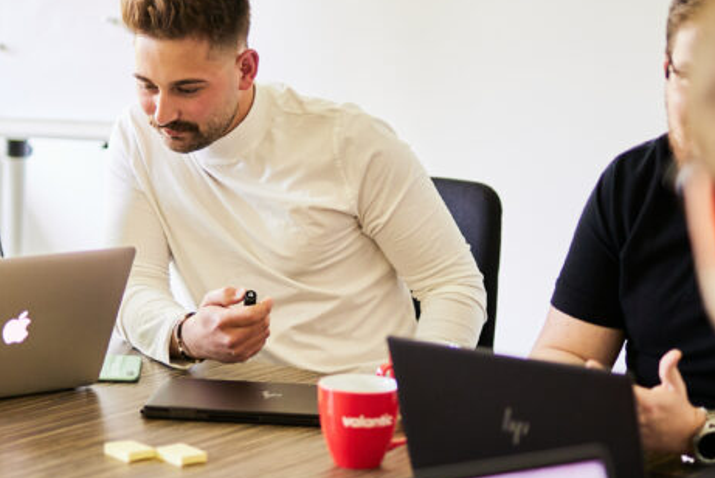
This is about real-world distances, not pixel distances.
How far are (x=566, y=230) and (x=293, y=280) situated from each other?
4.31ft

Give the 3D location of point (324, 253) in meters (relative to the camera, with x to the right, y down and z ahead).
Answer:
(-0.06, 0.03, 2.61)

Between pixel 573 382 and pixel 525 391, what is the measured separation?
52 mm

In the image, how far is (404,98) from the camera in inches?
156

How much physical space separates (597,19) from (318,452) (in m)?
2.19

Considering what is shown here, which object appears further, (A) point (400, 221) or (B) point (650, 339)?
(A) point (400, 221)

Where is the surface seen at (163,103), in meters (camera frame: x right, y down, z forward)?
(-0.33, -0.23, 2.47)

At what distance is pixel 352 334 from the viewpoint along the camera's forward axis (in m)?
2.62

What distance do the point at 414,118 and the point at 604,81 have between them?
563mm

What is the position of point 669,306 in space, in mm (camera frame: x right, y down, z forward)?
(448, 98, 2079)

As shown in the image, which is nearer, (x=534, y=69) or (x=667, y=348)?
(x=667, y=348)

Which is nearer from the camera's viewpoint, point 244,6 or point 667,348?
point 667,348

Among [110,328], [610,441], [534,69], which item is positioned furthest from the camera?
[534,69]

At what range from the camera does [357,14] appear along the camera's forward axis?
13.2ft

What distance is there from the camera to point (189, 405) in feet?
6.05

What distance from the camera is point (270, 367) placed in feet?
7.09

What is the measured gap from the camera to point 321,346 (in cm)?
258

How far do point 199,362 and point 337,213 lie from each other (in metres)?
0.52

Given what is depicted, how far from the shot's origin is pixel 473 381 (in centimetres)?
147

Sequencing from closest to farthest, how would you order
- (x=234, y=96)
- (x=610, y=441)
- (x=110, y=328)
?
(x=610, y=441) → (x=110, y=328) → (x=234, y=96)

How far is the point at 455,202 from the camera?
2.73 metres

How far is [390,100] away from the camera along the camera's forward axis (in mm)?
3992

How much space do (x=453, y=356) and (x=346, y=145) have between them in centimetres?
117
